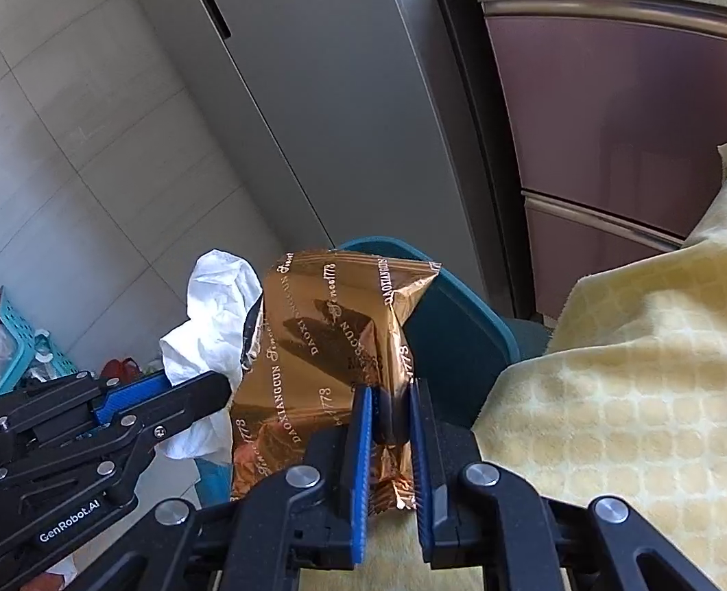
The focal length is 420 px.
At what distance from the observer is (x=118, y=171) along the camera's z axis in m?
1.083

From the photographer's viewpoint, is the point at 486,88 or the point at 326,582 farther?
the point at 486,88

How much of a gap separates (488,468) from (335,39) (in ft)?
2.057

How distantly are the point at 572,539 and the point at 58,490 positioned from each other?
145 millimetres

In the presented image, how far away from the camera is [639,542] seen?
0.052 meters

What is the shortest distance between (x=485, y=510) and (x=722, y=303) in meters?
0.123

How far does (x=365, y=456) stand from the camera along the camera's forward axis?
8.8cm

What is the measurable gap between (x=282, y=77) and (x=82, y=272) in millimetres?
902

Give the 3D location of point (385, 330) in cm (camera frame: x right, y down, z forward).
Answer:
(0.6, 1.0, 12.3)

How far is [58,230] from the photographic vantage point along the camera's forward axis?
1.019m

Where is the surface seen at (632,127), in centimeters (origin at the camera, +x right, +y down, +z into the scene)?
(32.6, -20.7, 41.0)

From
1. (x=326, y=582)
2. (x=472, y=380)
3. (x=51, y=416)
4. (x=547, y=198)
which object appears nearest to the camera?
(x=326, y=582)

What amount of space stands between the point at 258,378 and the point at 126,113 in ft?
4.070

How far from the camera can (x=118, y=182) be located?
1.098m

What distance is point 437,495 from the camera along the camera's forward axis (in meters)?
0.074

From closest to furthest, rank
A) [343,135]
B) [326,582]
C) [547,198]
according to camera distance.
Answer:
[326,582] → [547,198] → [343,135]

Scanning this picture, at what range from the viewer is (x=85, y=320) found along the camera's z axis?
116.7 cm

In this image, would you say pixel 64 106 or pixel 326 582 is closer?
pixel 326 582

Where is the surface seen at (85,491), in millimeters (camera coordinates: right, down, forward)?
(-90, 62, 102)

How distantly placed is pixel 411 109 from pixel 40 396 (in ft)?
1.821

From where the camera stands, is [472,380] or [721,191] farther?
[472,380]

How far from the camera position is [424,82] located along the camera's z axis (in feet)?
1.632

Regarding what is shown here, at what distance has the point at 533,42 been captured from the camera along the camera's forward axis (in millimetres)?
427
